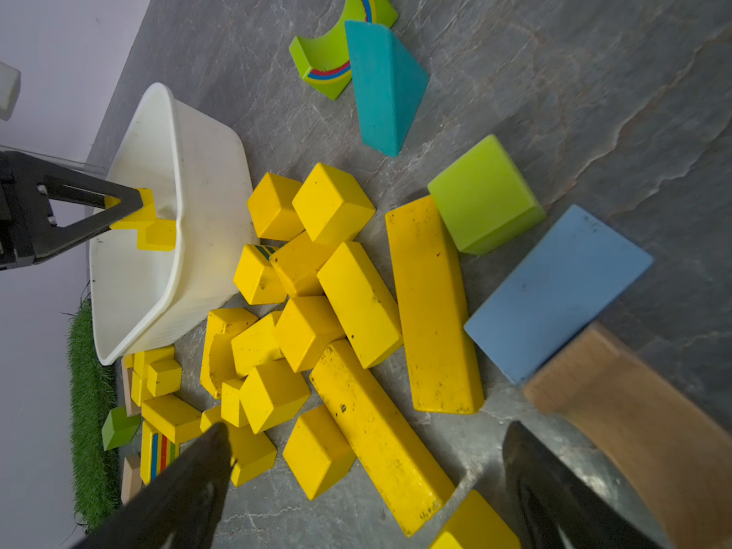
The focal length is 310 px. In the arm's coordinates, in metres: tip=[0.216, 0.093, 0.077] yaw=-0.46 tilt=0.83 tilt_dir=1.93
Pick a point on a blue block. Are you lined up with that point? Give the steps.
Blue block: at (582, 266)
Going straight down, the gripper lands at: (440, 396)
Error right in the picture ≈ 0.053 m
Error up in the picture ≈ 0.052 m
Picture right, in the arm's axes = (cos(yaw), sin(yaw)) = (cos(-0.46), sin(-0.46)) = (0.896, -0.444)
Picture up, in the arm's axes = (-sin(yaw), cos(yaw)) = (0.444, 0.896)
Move = error right · picture right + error up · picture up = 0.053 · (0.896, -0.444) + 0.052 · (0.444, 0.896) = (0.071, 0.023) m
Goal = tip + move = (0.216, 0.093) + (0.071, 0.023) = (0.287, 0.116) m
Length of the move = √(0.071² + 0.023²) = 0.075 m
Lined up (within 0.02 m)? 0.075 ≥ 0.02, so no
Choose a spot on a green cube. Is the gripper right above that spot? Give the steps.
Green cube: at (487, 204)
Going straight down, the gripper lands at: (440, 396)
Error right in the picture ≈ 0.027 m
Error up in the picture ≈ 0.074 m
Picture right, in the arm's axes = (cos(yaw), sin(yaw)) = (cos(-0.46), sin(-0.46)) = (0.896, -0.444)
Picture up, in the arm's axes = (-sin(yaw), cos(yaw)) = (0.444, 0.896)
Move = error right · picture right + error up · picture up = 0.027 · (0.896, -0.444) + 0.074 · (0.444, 0.896) = (0.057, 0.054) m
Goal = tip + move = (0.216, 0.093) + (0.057, 0.054) = (0.273, 0.147) m
Length of the move = √(0.057² + 0.054²) = 0.079 m
Lined up (within 0.02 m)? 0.079 ≥ 0.02, so no
